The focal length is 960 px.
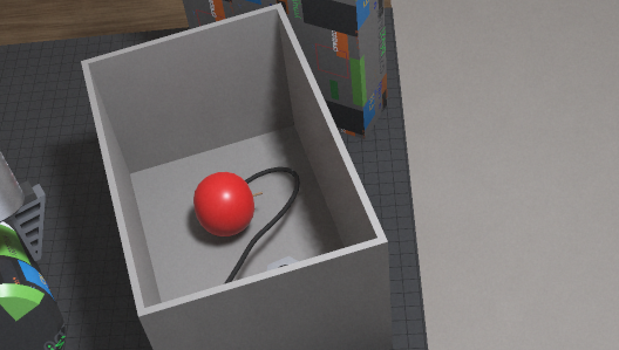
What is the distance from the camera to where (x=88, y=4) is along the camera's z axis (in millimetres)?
1442

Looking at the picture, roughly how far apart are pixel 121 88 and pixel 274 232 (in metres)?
0.21

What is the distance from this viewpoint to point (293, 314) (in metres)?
0.78

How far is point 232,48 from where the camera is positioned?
94.4 cm

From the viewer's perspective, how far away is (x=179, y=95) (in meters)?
0.97

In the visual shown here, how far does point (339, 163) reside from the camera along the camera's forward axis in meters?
0.82

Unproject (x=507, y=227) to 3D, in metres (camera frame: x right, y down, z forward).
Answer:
(0.356, 0.096, 1.756)

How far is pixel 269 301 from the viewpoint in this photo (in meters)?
0.75

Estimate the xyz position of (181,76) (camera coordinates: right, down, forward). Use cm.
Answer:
(-12.8, -9.8, 95.0)

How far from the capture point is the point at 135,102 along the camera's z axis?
95.6 centimetres

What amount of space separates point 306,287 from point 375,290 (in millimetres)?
66

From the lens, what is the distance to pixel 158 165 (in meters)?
1.03

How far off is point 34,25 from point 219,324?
2.859 feet

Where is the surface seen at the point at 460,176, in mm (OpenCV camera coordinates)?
(284, 3, 1840)

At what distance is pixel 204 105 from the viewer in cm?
98.9
